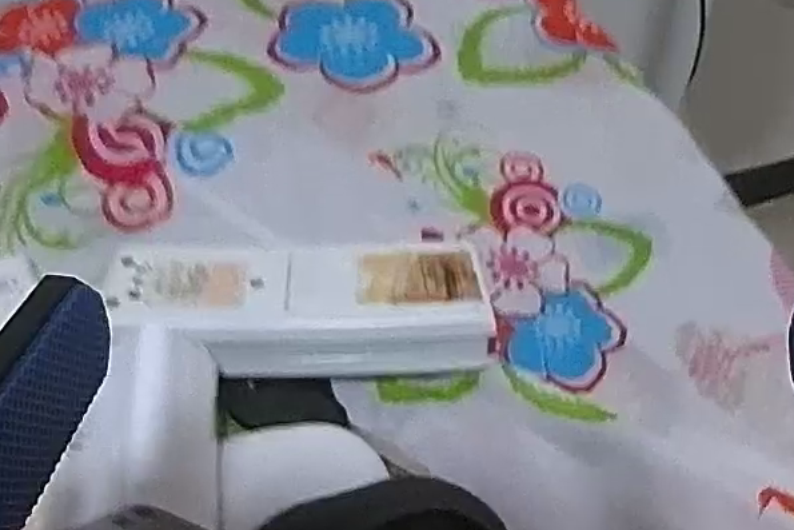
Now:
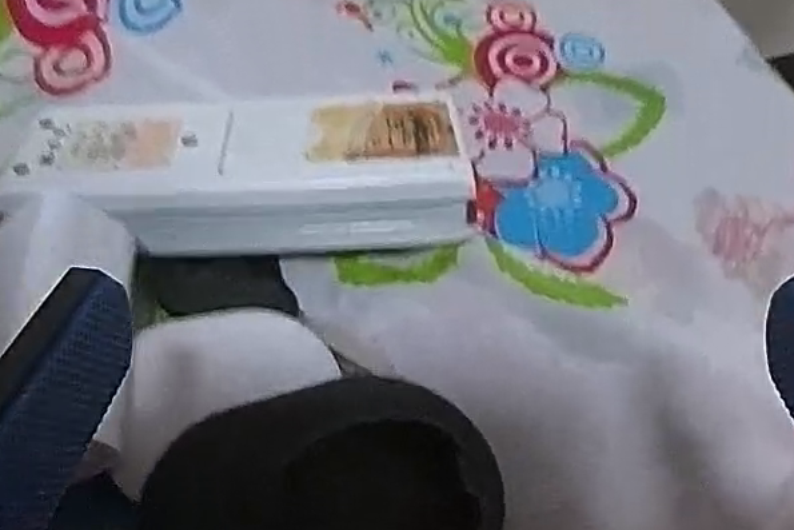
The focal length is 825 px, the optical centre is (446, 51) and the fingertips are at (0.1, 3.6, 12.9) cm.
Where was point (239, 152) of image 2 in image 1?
[300, 295]
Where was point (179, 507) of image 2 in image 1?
out of view
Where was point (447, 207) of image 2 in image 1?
[472, 342]
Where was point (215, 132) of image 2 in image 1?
[278, 276]
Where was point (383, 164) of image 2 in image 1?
[420, 307]
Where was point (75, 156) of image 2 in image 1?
[158, 292]
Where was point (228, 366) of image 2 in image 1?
[299, 468]
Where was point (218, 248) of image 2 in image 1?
[283, 372]
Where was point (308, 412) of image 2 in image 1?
[364, 505]
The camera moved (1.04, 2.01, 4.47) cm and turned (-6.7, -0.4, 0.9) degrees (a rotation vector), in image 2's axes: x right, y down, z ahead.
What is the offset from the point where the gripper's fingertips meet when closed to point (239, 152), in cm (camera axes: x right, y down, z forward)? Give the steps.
Same point in image 1: (300, 295)
Lens distortion: small
Corrected for the turn = (300, 295) rotated by (6.7, 0.4, -0.9) degrees = (313, 195)
Shift in x = 313 - 239 = 74 px
Pixels from centre = 313 - 446 = -133 px
Depth = (focal length · move right - pixels from centre · move ahead) / shift = (825 · 1.04 - (-133) · 4.47) / 74 = (858 - (-594.51)) / 74 = 1452.51 / 74 = 19.6 cm
Right of the camera ≈ -5.1 cm
Down from the camera ≈ 2.5 cm
Offset = (right, down, depth) - fingertips = (-5.1, 2.5, 19.6) - (0.1, 3.6, 12.9) = (-5.2, -1.1, 6.7) cm
Would the fingertips close on that exact spot? no
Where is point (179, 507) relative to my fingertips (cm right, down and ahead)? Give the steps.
Same point in image 1: out of view, so can't triangulate
Depth ≈ 12.9 cm
Right of the camera ≈ -4.9 cm
Down from the camera ≈ 8.4 cm
Offset = (right, down, depth) - fingertips = (-4.9, 8.4, 12.9) - (0.1, 3.6, 12.9) = (-5.0, 4.8, 0.0) cm
Would the fingertips close on that exact spot? no
